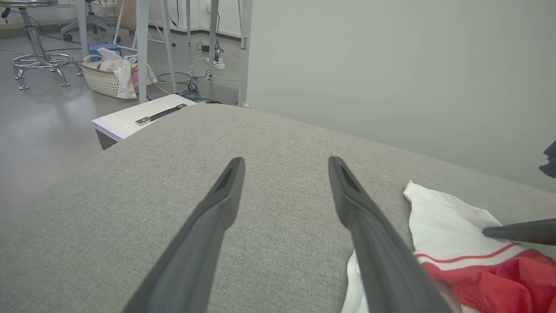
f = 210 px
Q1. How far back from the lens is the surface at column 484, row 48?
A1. Roughly 0.445m from the viewpoint.

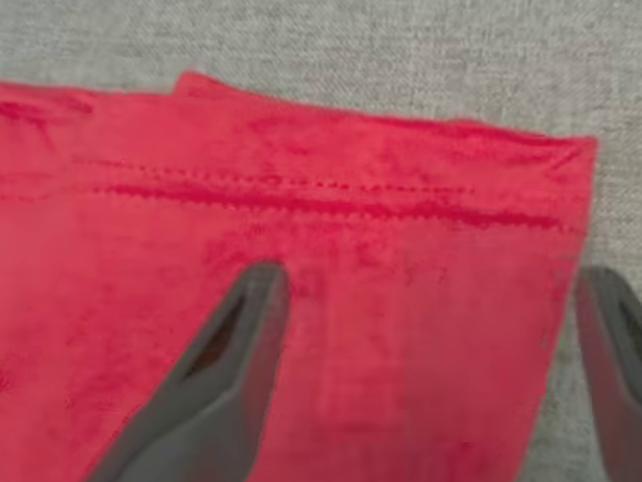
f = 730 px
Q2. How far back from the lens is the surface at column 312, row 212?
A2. Roughly 0.133m from the viewpoint.

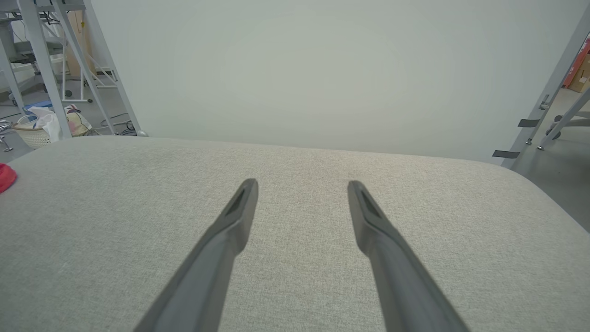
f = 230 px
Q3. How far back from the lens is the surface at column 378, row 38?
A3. Roughly 0.497m from the viewpoint.

